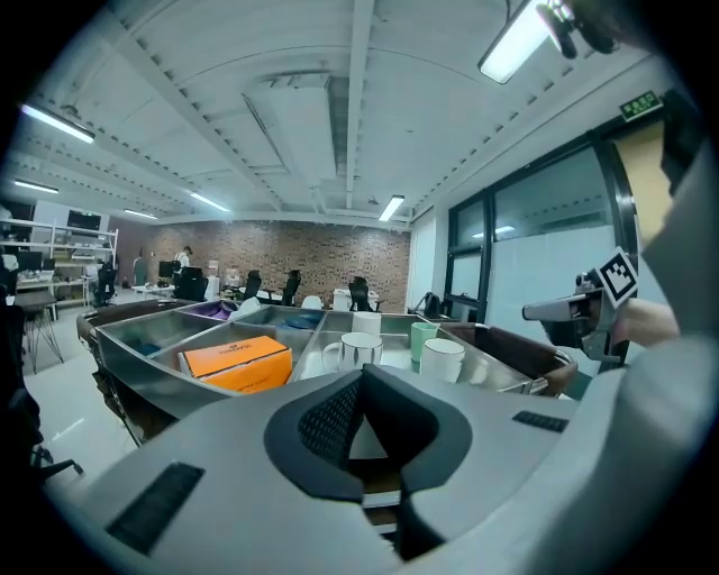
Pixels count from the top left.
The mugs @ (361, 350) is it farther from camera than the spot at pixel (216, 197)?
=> no
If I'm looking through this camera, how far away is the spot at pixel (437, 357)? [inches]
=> 10.5 in
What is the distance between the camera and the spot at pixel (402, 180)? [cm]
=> 268.2 cm
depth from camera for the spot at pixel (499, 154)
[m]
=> 1.319 m
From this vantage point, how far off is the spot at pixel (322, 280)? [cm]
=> 419.4 cm
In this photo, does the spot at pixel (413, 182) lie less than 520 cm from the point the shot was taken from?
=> yes
